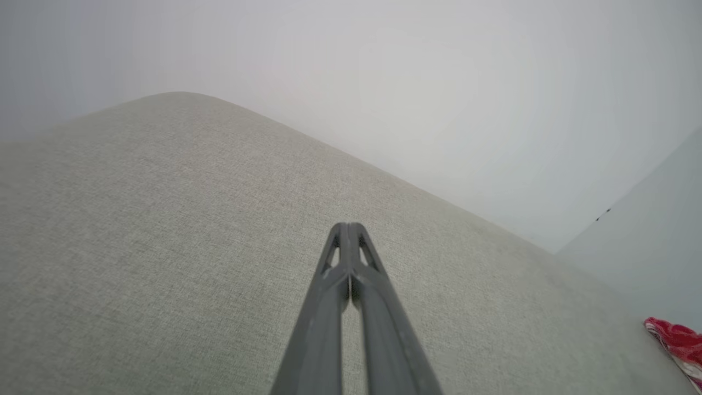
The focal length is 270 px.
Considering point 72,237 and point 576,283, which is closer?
point 72,237

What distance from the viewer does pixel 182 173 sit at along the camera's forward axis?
28.1cm

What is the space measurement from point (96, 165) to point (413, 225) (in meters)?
0.355

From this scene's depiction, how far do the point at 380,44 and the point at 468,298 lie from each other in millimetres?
489

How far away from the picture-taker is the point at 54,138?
26.3cm

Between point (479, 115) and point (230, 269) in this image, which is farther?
point (479, 115)

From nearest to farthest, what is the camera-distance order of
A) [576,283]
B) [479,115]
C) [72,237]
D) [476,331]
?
[72,237] → [476,331] → [576,283] → [479,115]

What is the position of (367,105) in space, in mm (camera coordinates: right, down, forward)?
(42, -184, 619)

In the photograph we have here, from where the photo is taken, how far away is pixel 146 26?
579 millimetres

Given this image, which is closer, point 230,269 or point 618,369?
point 230,269

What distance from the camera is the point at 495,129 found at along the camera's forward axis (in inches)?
24.53

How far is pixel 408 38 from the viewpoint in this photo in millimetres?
540

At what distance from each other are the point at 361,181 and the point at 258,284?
9.40 inches

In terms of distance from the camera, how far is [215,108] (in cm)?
44.8

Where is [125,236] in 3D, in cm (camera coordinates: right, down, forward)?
(-17.2, 3.9, 20.4)

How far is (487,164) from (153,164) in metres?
0.672

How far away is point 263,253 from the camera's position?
0.787ft

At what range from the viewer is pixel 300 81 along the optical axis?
605mm

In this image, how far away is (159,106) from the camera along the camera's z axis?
39.0cm

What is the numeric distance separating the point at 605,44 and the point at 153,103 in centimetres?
82.4

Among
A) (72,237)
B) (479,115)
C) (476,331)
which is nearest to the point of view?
(72,237)

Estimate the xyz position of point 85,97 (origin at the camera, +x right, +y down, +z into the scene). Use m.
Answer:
(-0.684, -0.229, 0.675)

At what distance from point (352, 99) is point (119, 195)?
48.1 centimetres
